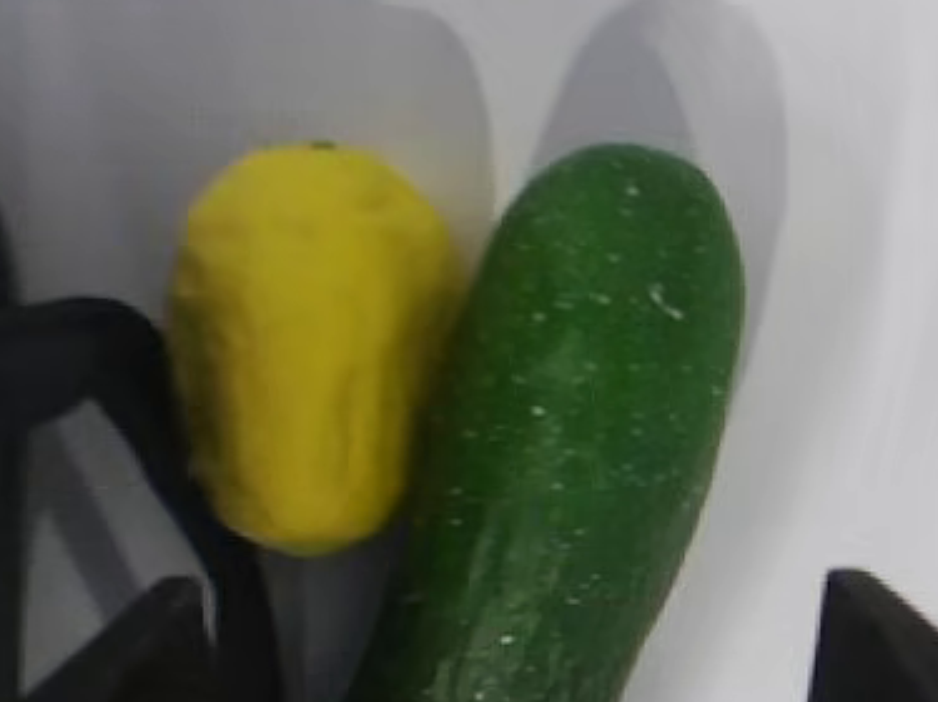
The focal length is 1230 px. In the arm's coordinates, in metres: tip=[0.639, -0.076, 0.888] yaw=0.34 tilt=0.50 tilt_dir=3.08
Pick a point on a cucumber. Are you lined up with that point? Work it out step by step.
Cucumber: pixel (578, 409)
Spot straight below the gripper: (717, 463)
Error right in the image ≈ -0.017 m
Error up in the image ≈ 0.010 m
Image right, in the arm's axes = (cos(yaw), sin(yaw)) = (cos(0.34), sin(0.34)) = (0.943, 0.333)
Image up, in the arm's axes = (-sin(yaw), cos(yaw)) = (-0.333, 0.943)
Move = error right · image right + error up · image up = -0.017 · (0.943, 0.333) + 0.010 · (-0.333, 0.943) = (-0.019, 0.004) m
New position = tip + move = (0.639, -0.076) + (-0.019, 0.004) = (0.620, -0.072) m
Length of the move = √((-0.019)² + 0.004²) = 0.019 m
Lined up (within 0.02 m)? 0.019 < 0.02, so yes
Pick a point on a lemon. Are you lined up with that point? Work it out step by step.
Lemon: pixel (317, 289)
Spot straight below the gripper: (717, 463)
Error right in the image ≈ -0.062 m
Error up in the image ≈ 0.025 m
Image right, in the arm's axes = (cos(yaw), sin(yaw)) = (cos(0.34), sin(0.34)) = (0.943, 0.333)
Image up, in the arm's axes = (-sin(yaw), cos(yaw)) = (-0.333, 0.943)
Move = error right · image right + error up · image up = -0.062 · (0.943, 0.333) + 0.025 · (-0.333, 0.943) = (-0.067, 0.003) m
New position = tip + move = (0.639, -0.076) + (-0.067, 0.003) = (0.572, -0.073) m
Length of the move = √((-0.067)² + 0.003²) = 0.067 m
Lined up (within 0.02 m)? 0.067 ≥ 0.02, so no
